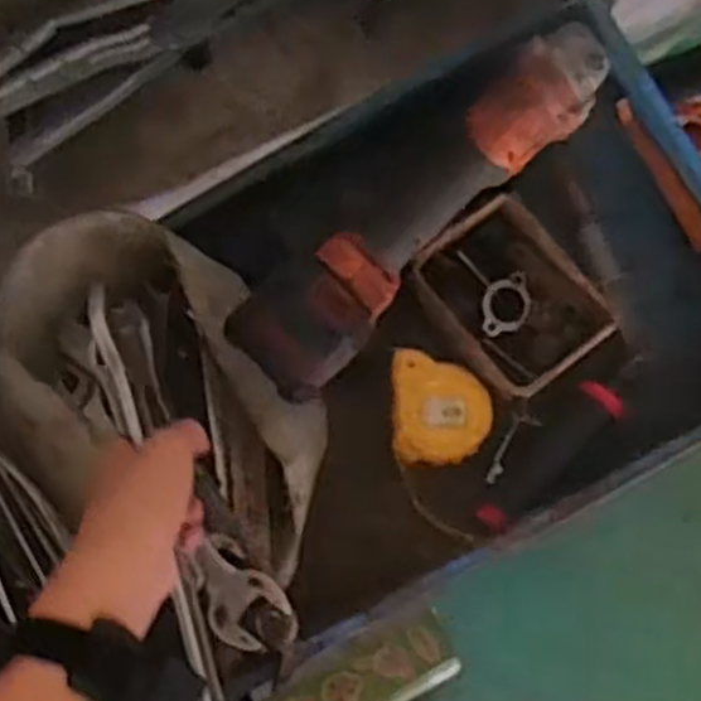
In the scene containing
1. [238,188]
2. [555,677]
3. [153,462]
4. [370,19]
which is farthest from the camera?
[555,677]

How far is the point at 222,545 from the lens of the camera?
2.141 feet

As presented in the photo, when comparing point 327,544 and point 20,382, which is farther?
point 327,544

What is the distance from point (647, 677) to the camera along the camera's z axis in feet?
5.56

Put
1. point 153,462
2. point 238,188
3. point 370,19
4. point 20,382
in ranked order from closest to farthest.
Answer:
1. point 153,462
2. point 20,382
3. point 238,188
4. point 370,19

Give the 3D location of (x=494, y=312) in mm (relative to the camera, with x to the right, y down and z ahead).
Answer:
(109, -29, 765)

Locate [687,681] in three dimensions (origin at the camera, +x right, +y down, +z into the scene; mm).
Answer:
(567, 557, 1696)

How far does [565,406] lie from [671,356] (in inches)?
3.83

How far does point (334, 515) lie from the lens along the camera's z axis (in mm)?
767

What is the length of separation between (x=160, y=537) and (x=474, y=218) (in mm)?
363

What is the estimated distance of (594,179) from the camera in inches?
31.52

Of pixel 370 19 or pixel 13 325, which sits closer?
pixel 13 325

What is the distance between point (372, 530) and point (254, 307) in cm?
20.8

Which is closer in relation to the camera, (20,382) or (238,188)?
(20,382)

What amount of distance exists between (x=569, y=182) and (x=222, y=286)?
0.973 feet

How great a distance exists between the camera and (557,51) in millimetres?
723

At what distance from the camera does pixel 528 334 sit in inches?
30.29

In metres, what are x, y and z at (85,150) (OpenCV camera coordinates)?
(-0.199, -0.150, 0.752)

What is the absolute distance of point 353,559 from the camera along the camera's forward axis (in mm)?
765

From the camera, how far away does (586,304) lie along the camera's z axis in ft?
2.45

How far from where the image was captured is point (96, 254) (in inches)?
27.37

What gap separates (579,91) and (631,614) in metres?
1.20

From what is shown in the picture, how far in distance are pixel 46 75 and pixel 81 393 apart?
0.799 feet
